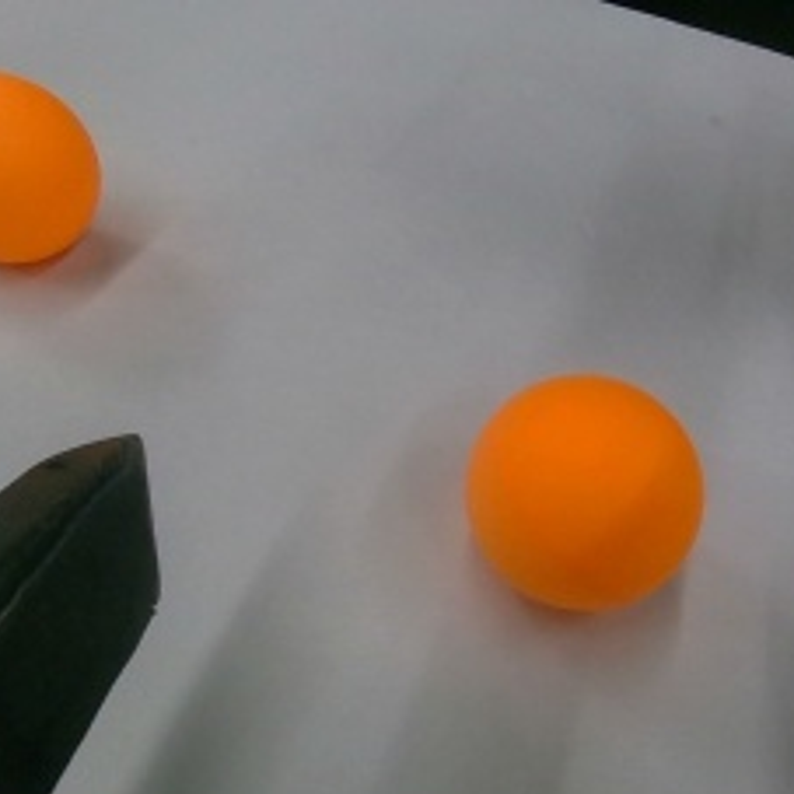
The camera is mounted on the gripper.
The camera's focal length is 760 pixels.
the orange ping-pong ball @ (585, 498) real width (m) = 0.037
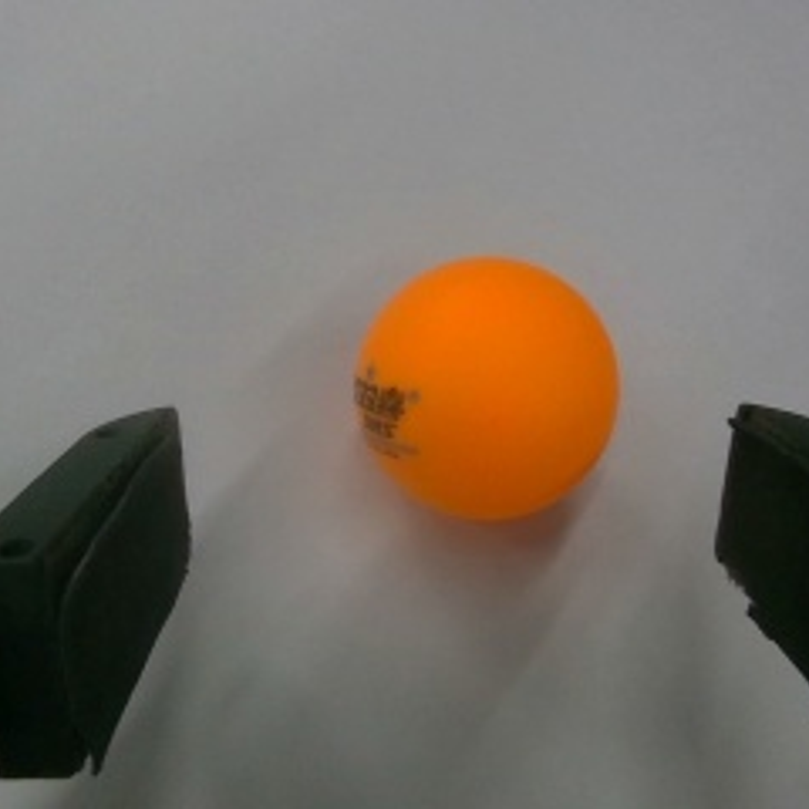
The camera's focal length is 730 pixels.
the orange ball @ (487, 362) real width (m) = 0.037
